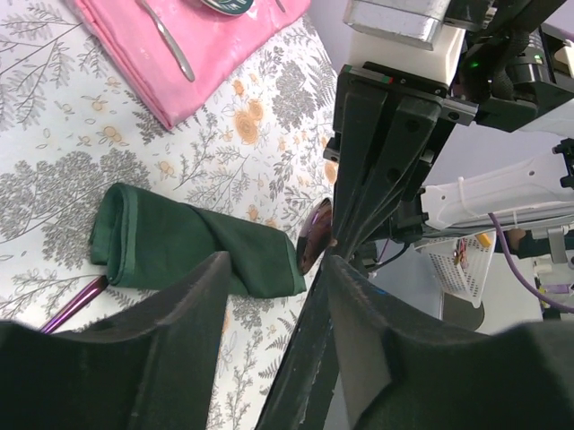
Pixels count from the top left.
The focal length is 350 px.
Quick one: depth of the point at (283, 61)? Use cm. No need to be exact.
roughly 58 cm

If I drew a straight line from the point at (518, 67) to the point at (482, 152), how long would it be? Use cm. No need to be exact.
roughly 61 cm

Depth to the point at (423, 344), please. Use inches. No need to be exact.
roughly 2 in

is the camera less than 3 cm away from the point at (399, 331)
no

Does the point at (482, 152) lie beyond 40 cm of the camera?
yes

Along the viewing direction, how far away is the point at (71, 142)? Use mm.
roughly 285 mm

